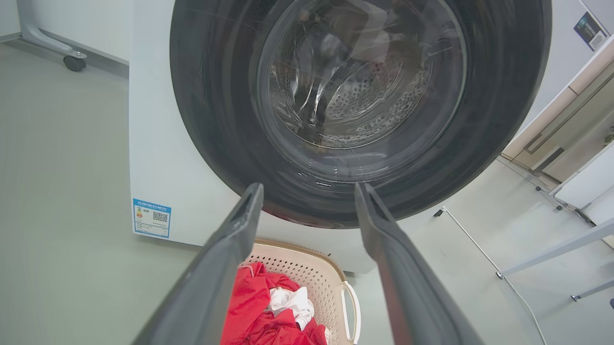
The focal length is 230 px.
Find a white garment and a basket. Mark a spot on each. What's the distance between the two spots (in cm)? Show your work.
White garment: at (286, 300), depth ≈ 49.4 cm
Basket: at (308, 267), depth ≈ 51.9 cm
Gap in the image plane ≈ 7.7 cm
Depth gap = 51.9 − 49.4 = 2.5 cm
Straight-line distance = √(gap in the image plane² + depth gap²) = √(7.7² + 2.5²) = 8.1 cm
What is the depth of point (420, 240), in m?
1.00
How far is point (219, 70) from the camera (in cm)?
29.7
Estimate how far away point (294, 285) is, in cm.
52.7
